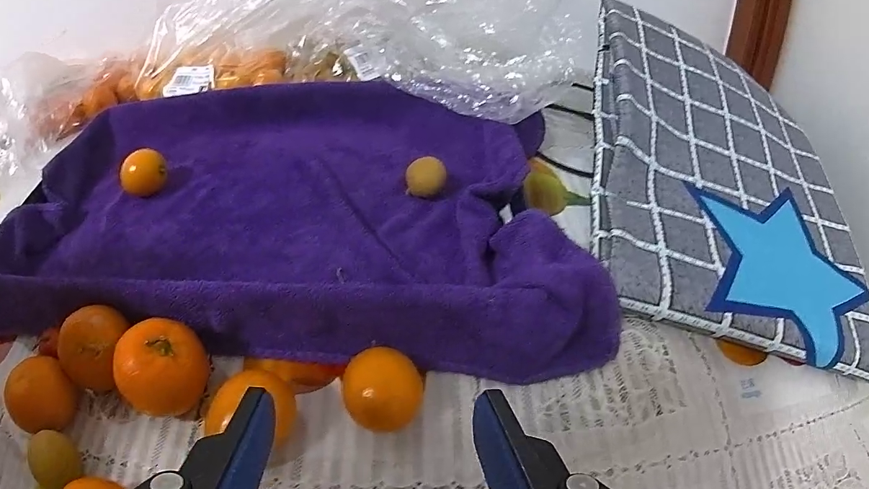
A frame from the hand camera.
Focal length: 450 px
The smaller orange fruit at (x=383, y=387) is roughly 0.03 m across.
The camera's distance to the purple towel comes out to 0.24 m.
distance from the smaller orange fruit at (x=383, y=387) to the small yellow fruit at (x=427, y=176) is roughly 0.14 m
